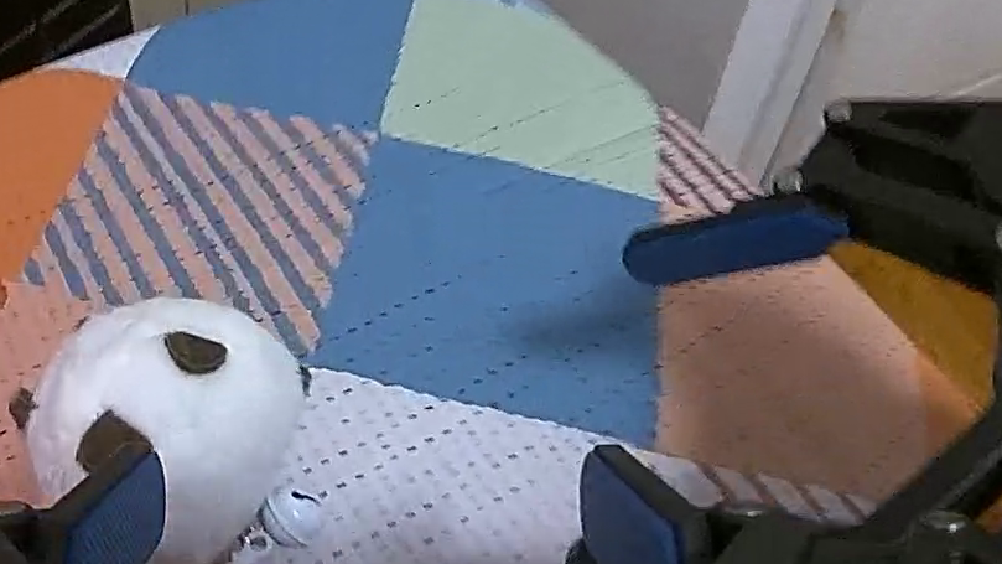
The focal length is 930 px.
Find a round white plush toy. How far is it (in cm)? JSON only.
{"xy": [190, 378], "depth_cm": 24.0}
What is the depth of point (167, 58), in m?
0.42
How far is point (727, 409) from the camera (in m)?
0.31
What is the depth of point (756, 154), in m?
1.02
